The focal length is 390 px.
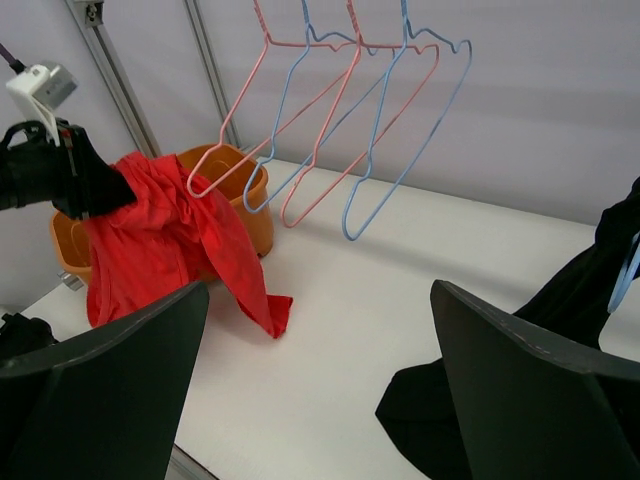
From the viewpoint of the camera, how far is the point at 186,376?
0.423 ft

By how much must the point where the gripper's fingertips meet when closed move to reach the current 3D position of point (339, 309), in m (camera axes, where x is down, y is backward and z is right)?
(0.094, -0.531, 0.034)

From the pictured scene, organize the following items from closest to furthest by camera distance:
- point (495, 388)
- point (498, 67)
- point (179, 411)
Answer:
point (495, 388), point (179, 411), point (498, 67)

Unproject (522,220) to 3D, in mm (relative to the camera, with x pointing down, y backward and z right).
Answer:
(-50, -789, 410)

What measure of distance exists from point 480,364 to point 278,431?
49.1 centimetres

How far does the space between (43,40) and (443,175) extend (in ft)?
2.824

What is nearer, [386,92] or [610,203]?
[610,203]

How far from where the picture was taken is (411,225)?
82.4cm

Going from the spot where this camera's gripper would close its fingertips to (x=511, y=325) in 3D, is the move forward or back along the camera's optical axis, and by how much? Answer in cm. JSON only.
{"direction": "back", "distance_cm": 5.2}

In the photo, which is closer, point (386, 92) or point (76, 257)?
point (76, 257)

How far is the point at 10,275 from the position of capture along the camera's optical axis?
32.11 inches

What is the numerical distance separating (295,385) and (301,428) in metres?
0.066

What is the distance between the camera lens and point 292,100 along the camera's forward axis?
100.2 cm

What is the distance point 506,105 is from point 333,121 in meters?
0.404

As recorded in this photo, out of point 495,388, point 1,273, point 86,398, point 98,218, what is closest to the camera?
point 86,398

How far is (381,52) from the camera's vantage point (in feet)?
2.620

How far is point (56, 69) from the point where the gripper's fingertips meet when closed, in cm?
37.4

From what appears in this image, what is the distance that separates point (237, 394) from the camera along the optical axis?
582 mm

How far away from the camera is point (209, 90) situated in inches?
43.82

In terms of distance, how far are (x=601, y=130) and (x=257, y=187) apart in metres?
0.608

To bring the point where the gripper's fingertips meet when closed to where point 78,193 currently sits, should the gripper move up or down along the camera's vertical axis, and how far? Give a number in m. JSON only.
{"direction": "up", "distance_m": 0.072}

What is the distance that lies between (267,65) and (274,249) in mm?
493

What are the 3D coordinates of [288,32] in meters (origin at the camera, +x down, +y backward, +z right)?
(-0.486, -0.886, -0.074)

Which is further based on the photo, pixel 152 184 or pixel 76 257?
pixel 76 257

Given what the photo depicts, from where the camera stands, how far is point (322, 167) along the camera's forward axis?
42.87 inches

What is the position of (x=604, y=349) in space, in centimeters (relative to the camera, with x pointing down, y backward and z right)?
(15.0, -55.6, 40.8)

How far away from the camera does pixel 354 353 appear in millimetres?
609
